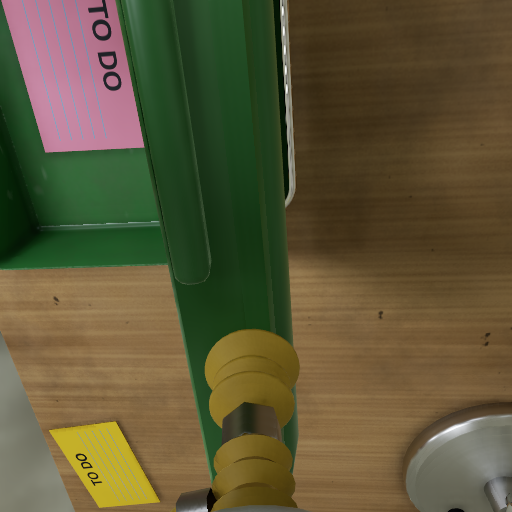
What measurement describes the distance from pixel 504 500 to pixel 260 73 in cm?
45.0

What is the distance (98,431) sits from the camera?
1.517 ft

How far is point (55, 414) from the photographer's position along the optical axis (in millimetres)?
460

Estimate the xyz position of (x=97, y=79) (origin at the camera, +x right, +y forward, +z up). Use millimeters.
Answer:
(-103, 297, 114)

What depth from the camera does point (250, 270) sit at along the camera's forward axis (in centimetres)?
10.6

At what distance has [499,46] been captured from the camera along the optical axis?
27.3 centimetres

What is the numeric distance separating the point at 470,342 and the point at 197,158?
0.350 m

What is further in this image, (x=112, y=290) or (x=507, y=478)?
(x=507, y=478)

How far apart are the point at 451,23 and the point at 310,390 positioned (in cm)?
30.4

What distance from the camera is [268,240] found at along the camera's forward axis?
0.106 m

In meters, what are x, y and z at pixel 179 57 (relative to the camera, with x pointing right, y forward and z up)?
(-0.014, 0.082, 0.036)

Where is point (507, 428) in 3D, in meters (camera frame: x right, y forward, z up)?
(0.215, 0.391, -0.147)

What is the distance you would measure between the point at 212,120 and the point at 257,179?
1.5 centimetres

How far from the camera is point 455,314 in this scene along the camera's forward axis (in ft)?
1.193

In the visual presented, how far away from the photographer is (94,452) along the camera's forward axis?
478mm

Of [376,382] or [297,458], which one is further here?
[297,458]

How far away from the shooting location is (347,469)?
460 millimetres

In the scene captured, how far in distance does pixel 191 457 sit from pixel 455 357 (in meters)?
0.279

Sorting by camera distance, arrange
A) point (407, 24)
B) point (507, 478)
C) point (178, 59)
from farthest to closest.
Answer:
point (507, 478), point (407, 24), point (178, 59)

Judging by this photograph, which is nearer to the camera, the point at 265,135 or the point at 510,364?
the point at 265,135

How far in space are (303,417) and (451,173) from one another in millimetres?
256

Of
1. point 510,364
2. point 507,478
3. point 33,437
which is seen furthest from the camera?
point 33,437

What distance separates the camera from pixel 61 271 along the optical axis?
1.239 feet
